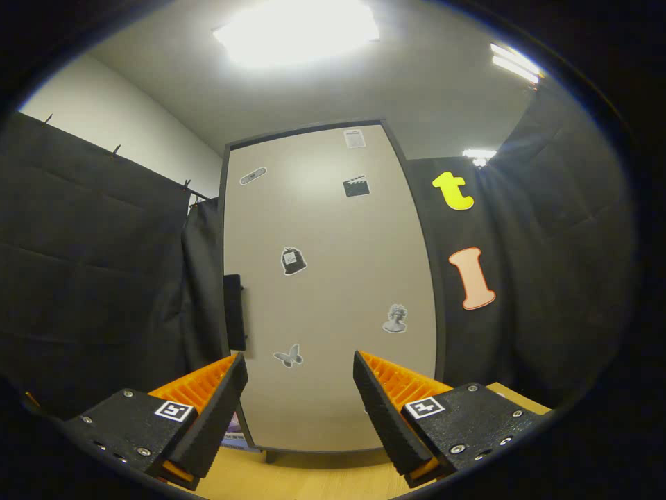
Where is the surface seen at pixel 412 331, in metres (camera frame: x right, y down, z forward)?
(0.137, 0.146, 0.341)

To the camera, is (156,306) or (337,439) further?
(156,306)

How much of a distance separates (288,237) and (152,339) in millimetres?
848

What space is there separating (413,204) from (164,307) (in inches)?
38.33

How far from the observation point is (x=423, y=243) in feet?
1.208

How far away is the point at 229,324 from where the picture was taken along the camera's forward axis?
0.358 m

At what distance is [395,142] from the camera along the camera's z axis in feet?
1.355

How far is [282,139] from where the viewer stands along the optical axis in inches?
17.86

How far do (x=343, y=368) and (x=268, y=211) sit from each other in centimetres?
34.7

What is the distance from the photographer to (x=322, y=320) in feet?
1.181

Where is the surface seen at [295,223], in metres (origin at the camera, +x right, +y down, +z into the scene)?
(-0.066, -0.055, 0.402)

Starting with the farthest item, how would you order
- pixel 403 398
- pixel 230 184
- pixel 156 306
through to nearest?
1. pixel 156 306
2. pixel 230 184
3. pixel 403 398

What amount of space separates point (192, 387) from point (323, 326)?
29.0 centimetres

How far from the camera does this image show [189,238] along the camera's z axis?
0.805m

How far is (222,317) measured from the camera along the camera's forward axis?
14.28 inches

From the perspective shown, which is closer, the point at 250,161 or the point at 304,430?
the point at 304,430

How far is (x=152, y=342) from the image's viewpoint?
66.2cm

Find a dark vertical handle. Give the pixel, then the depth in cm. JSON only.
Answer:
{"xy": [233, 312], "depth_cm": 36.2}

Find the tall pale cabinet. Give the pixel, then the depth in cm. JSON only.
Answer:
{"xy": [331, 292], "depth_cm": 36.9}
